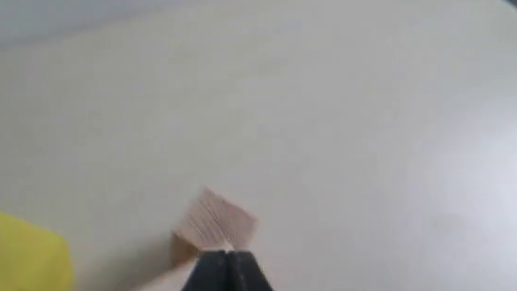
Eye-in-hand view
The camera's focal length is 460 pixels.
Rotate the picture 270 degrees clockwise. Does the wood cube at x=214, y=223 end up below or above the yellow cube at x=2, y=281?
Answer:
above
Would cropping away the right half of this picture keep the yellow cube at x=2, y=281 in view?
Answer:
yes
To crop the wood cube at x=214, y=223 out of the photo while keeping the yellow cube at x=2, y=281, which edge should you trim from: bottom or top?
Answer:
top
